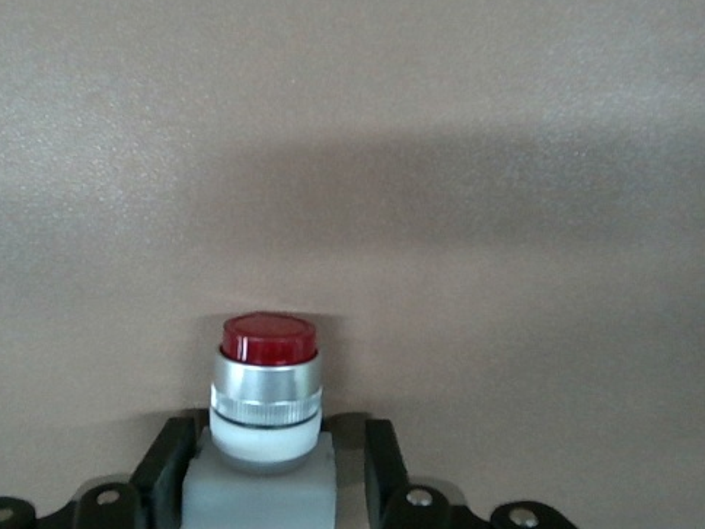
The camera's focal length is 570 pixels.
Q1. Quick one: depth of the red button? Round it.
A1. 13 centimeters

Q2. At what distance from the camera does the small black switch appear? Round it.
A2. No small black switch visible

